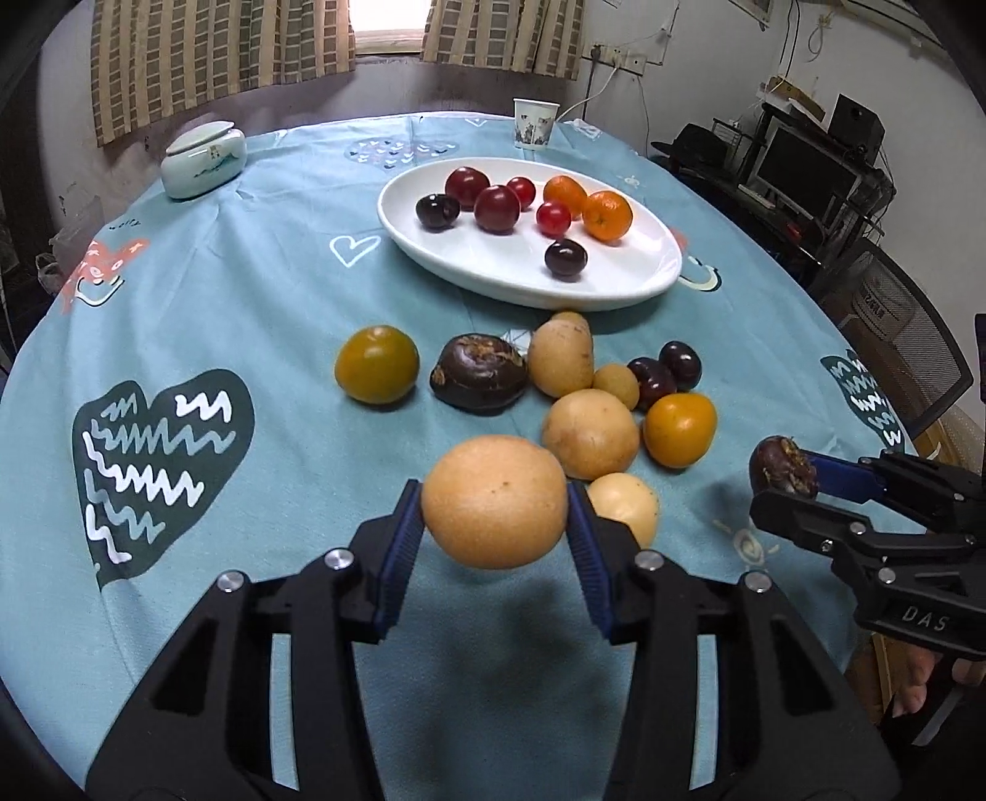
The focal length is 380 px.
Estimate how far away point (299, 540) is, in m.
0.136
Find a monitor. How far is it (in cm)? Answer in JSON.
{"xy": [778, 170], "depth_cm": 98.0}
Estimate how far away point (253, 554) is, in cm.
12.8
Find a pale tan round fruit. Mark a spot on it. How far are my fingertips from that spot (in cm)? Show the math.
Where the fingertips would meet: at (491, 489), depth ≈ 13.1 cm
Pale tan round fruit: at (494, 499), depth ≈ 9.9 cm
Ahead = object depth - fingertip depth = 9.9 - 13.1 = -3.2 cm
Right of the fingertips ≈ 0.1 cm
Down from the fingertips ≈ -0.6 cm
Straight-line distance = √(ahead² + right² + down²) = √((-3.2)² + 0.1² + (-0.6)²) = 3.3 cm
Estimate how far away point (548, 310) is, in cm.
22.9
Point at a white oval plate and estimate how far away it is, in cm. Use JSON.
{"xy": [631, 271], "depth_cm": 29.1}
